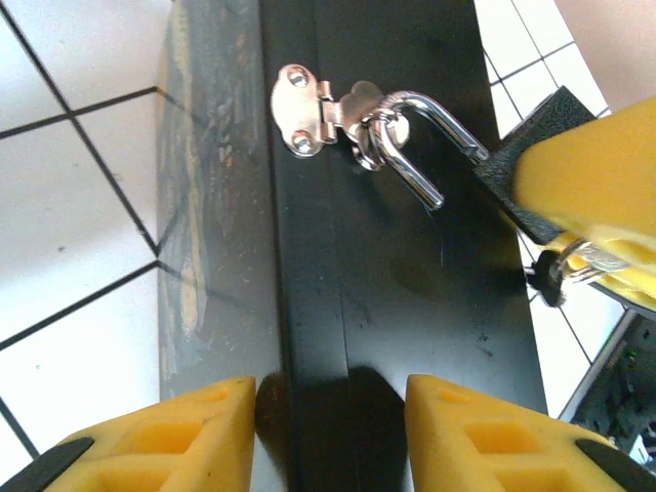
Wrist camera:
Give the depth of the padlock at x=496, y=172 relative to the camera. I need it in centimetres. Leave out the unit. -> 10
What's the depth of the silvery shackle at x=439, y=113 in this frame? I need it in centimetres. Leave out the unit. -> 11
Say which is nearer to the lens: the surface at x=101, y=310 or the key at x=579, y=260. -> key at x=579, y=260
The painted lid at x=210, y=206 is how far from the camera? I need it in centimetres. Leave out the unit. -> 13
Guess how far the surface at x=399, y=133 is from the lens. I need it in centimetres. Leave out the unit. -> 10
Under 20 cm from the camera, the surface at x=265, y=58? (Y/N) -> Y
